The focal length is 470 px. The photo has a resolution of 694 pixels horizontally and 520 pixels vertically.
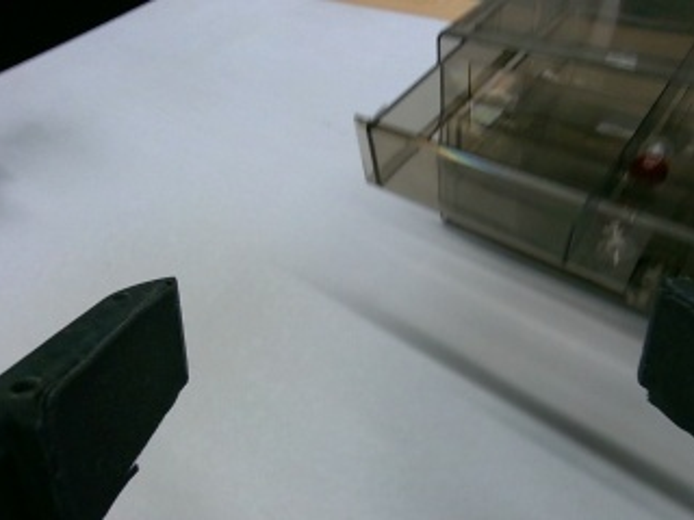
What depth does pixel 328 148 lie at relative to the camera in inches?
12.67

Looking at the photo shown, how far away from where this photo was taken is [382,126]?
0.154 meters

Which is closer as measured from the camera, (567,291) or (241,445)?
(241,445)

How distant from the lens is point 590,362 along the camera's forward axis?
7.55 inches

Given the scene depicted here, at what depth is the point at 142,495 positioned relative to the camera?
188 millimetres

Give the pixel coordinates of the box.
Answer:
[603,139]

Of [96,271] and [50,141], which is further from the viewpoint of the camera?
[50,141]

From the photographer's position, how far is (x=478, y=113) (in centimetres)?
20.4

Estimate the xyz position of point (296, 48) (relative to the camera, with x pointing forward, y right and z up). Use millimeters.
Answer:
(433, -46, 194)

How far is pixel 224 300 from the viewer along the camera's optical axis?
248 mm

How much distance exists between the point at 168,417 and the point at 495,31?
216mm

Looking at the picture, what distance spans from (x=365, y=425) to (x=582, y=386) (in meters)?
0.089

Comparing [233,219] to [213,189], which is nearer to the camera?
[233,219]

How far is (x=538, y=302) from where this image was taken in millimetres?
216

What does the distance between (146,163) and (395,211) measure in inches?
7.60

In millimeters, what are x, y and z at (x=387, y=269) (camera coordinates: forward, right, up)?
(243, 21, -5)

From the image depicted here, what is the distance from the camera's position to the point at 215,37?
1.578 ft

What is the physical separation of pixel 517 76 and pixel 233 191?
7.39 inches
